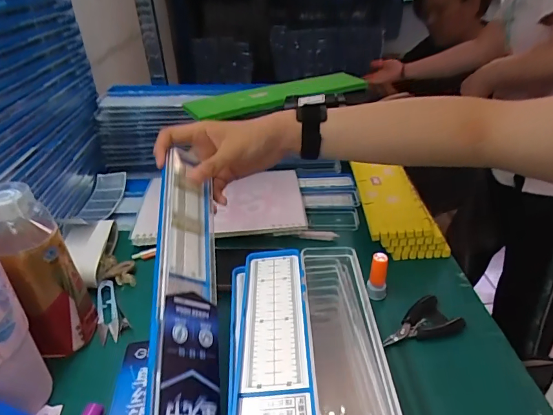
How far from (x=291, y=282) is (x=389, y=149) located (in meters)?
0.192

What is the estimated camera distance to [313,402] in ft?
0.886

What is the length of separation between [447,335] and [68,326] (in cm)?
40.4

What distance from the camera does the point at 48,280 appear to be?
384 millimetres

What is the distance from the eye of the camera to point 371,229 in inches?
20.81

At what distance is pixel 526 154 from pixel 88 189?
0.634 metres

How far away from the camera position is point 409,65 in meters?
0.919

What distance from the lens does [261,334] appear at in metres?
0.323

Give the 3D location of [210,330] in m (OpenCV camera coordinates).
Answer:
(-0.056, 0.104, 0.336)

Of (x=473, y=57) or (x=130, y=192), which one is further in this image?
(x=473, y=57)

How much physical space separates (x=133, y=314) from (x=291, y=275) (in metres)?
0.210

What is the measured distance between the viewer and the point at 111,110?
691mm

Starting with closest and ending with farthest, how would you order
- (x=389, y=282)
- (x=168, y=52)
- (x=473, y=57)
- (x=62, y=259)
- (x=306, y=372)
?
(x=306, y=372) → (x=62, y=259) → (x=389, y=282) → (x=473, y=57) → (x=168, y=52)

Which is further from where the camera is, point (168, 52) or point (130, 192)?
point (168, 52)

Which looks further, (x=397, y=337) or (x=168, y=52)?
(x=168, y=52)

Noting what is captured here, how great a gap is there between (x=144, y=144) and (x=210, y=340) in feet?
1.498

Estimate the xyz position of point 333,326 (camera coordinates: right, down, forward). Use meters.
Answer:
(0.061, 0.127, 0.424)

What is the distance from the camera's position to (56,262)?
388 mm

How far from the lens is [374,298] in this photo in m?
0.478

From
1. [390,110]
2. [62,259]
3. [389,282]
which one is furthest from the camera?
[389,282]

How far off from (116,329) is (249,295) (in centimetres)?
19.0

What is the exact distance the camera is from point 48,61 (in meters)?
0.579

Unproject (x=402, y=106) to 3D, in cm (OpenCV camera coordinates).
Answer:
(14.0, -11.2, 43.9)
